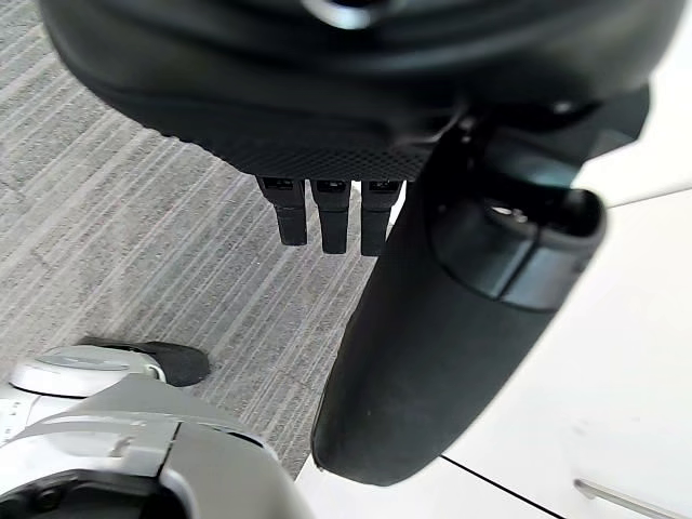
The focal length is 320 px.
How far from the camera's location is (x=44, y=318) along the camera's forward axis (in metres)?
0.48

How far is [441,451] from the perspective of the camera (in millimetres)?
66

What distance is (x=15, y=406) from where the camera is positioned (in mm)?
263

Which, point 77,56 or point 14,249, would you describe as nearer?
point 77,56

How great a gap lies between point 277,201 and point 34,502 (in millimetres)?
115

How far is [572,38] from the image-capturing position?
0.128 ft

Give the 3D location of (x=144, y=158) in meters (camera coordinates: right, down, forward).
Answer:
(-0.386, -0.206, 0.566)

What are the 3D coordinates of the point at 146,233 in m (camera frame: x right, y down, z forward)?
(-0.374, -0.073, 0.554)

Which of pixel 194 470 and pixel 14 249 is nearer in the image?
pixel 194 470

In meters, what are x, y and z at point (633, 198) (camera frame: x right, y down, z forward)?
(0.372, -0.106, 0.446)

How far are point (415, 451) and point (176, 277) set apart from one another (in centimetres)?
60.6

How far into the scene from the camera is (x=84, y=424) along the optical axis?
99 mm

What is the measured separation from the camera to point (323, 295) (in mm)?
689

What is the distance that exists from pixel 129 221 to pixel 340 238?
53.5 centimetres

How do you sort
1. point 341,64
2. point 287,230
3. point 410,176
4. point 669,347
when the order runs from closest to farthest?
point 341,64 < point 410,176 < point 287,230 < point 669,347

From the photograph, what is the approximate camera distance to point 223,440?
0.10 metres

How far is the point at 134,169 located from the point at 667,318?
2.562 feet

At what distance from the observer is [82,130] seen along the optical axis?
529 mm

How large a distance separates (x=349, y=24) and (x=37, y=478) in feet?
0.41

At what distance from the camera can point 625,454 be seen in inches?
11.42

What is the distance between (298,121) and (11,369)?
656mm

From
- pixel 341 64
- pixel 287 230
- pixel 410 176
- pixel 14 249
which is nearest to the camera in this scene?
pixel 341 64

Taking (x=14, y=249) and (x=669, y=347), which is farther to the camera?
(x=14, y=249)
